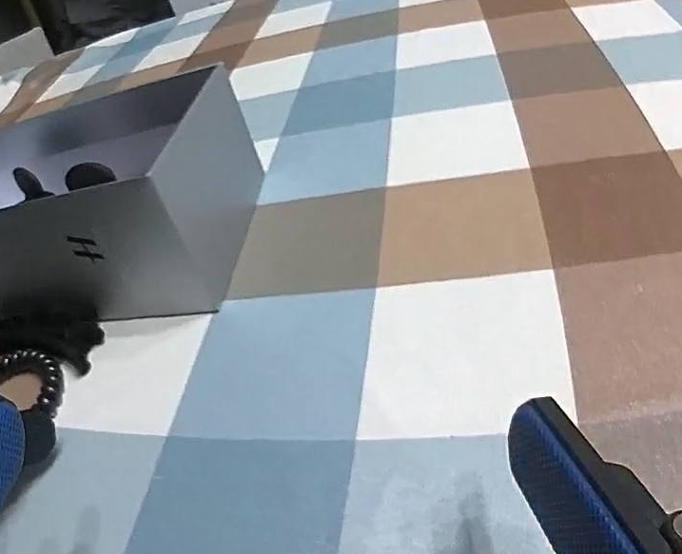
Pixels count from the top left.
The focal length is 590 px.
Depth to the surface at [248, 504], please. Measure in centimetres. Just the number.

15.9

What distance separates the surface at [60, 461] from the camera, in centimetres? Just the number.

18.4

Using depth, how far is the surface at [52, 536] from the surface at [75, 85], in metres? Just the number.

0.498

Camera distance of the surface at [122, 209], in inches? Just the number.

7.6

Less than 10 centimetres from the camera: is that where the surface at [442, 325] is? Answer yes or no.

No

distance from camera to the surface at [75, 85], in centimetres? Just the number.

53.1

